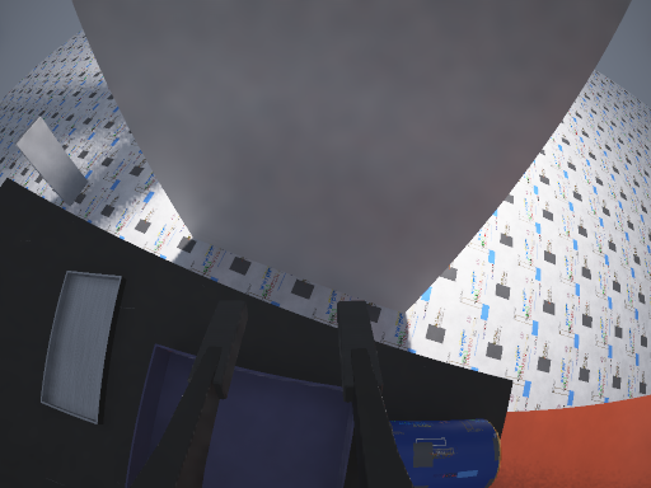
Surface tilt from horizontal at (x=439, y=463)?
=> 4°
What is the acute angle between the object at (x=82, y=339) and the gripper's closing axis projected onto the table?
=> 88°
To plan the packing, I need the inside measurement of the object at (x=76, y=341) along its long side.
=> 17.3 centimetres
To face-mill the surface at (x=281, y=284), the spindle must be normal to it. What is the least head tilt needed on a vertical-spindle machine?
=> 0°
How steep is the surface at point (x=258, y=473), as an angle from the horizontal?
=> 0°
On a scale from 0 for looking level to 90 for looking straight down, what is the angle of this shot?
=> 62°
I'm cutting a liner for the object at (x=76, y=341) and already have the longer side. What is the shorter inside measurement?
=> 9.5 centimetres
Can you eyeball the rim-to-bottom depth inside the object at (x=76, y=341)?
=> 0.9 centimetres
